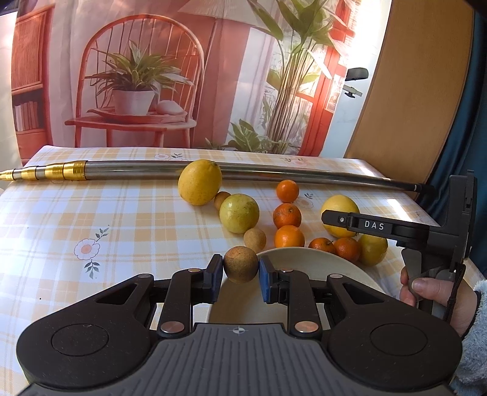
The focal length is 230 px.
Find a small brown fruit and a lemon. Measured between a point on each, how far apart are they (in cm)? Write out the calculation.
Small brown fruit: at (240, 261), depth ≈ 13.7 cm
Lemon: at (200, 180), depth ≈ 27.2 cm
Offset across the image ≈ 8.0 cm
Depth offset = 27.2 - 13.7 = 13.5 cm
Distance = √(offset across the image² + depth offset²) = √(8.0² + 13.5²) = 15.7 cm
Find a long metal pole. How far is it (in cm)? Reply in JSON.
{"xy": [80, 171], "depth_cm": 28.0}
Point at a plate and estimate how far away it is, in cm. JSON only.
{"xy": [239, 304], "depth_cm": 18.8}
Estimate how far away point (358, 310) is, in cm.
6.3
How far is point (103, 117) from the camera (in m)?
0.61
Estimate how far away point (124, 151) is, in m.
0.40
